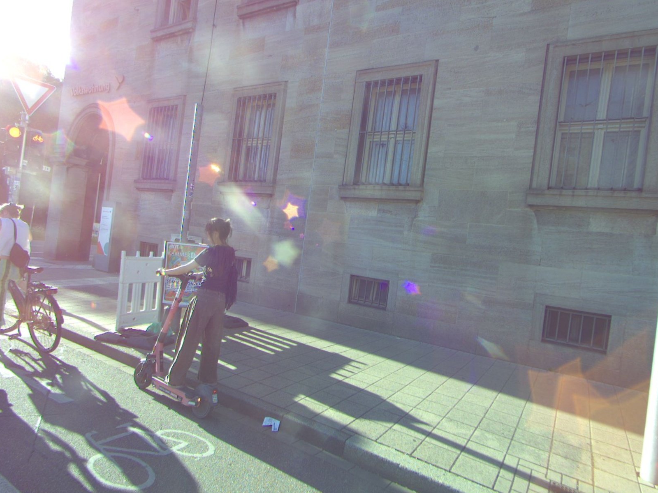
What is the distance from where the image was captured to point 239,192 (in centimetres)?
931

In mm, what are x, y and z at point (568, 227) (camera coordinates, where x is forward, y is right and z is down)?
(5913, 3495, -267)

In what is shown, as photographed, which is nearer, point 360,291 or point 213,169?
point 360,291

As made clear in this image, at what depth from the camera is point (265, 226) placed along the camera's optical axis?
29.4 feet

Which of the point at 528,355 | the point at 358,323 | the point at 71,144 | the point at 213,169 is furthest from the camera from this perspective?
the point at 71,144

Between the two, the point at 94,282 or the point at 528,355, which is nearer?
the point at 528,355

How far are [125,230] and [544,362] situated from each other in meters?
10.9

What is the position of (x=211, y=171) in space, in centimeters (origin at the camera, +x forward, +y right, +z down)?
(999, -287, -177)

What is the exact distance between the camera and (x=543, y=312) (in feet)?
19.8

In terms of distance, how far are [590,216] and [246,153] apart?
6890 mm

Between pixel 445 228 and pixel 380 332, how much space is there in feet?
6.97

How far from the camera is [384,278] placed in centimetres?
739

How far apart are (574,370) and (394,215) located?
3619mm

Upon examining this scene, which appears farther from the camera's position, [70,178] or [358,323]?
[70,178]

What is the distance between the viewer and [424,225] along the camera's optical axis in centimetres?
708

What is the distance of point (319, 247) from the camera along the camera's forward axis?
816 centimetres

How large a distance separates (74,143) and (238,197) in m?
8.16

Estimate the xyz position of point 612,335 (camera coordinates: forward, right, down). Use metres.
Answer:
(5.53, 3.91, 1.18)

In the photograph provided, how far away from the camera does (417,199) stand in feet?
23.2

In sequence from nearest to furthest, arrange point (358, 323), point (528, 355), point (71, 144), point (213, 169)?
point (528, 355) < point (358, 323) < point (213, 169) < point (71, 144)

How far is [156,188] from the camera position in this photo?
1092 cm

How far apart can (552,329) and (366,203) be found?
3701 millimetres

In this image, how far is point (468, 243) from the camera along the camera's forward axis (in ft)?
21.8
